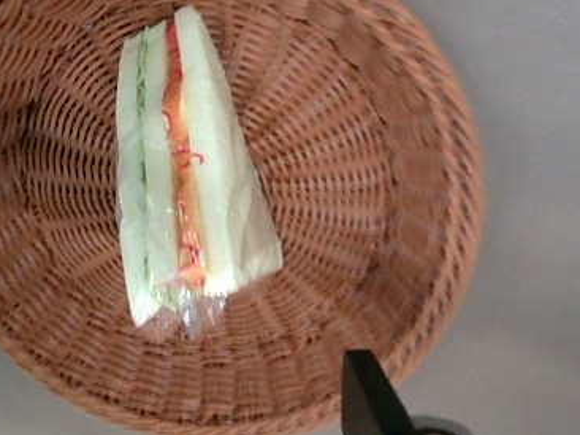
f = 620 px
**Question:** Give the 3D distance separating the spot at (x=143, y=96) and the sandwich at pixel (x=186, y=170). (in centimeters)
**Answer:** I'd say 4.8 cm.

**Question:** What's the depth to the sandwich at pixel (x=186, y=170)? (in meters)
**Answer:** About 0.262 m.

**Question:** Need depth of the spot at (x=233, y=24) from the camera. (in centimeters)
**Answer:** Approximately 31.5 cm.

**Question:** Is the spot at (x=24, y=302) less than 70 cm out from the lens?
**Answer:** Yes

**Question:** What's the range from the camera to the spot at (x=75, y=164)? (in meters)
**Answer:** It's about 0.352 m away.

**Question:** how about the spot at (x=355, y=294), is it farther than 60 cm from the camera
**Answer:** No

